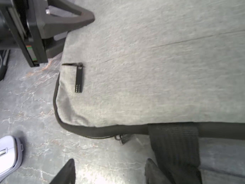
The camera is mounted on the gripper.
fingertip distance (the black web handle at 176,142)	6.1 centimetres.
